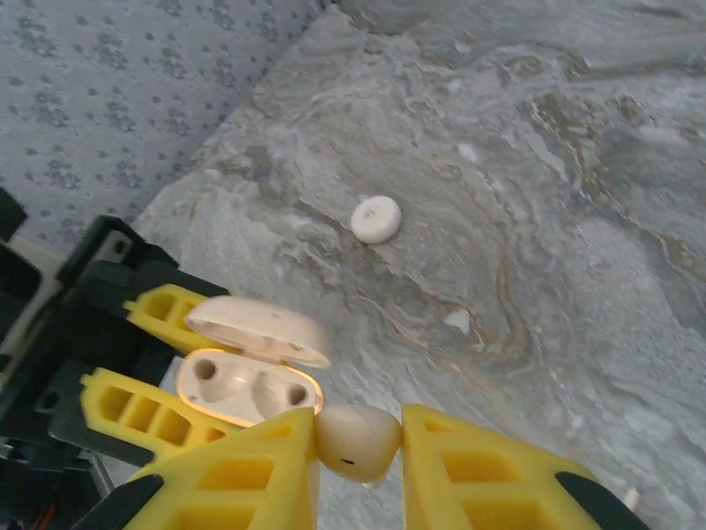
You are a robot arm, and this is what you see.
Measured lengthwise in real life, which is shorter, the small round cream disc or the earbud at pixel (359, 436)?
The earbud.
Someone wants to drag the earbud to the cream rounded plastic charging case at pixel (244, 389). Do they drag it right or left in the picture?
Left.
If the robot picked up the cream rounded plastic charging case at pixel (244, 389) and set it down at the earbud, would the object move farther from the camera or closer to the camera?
Closer.
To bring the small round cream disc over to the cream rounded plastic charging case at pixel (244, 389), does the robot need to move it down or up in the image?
Down.
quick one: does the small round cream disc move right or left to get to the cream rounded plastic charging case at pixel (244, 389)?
Left.
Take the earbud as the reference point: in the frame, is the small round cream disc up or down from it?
Up.
